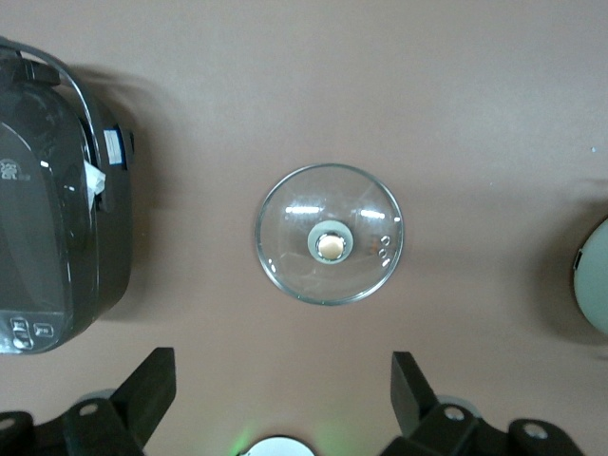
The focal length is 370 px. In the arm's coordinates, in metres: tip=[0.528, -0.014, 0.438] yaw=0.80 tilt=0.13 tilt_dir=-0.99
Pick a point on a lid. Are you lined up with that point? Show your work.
Lid: pixel (330, 223)
Going straight down, the gripper lands at: (308, 212)
Error right in the image ≈ 0.034 m
Error up in the image ≈ -0.013 m
Image right, in the arm's axes = (cos(yaw), sin(yaw)) = (cos(0.80), sin(0.80)) = (0.697, 0.717)
Image up, in the arm's axes = (-sin(yaw), cos(yaw)) = (-0.717, 0.697)
Move = error right · image right + error up · image up = 0.034 · (0.697, 0.717) + (-0.013) · (-0.717, 0.697) = (0.033, 0.015) m
Goal = tip + move = (0.528, -0.014) + (0.033, 0.015) = (0.561, 0.001) m
Length of the move = √(0.033² + 0.015²) = 0.036 m
Lined up (within 0.02 m)? 0.036 ≥ 0.02, so no
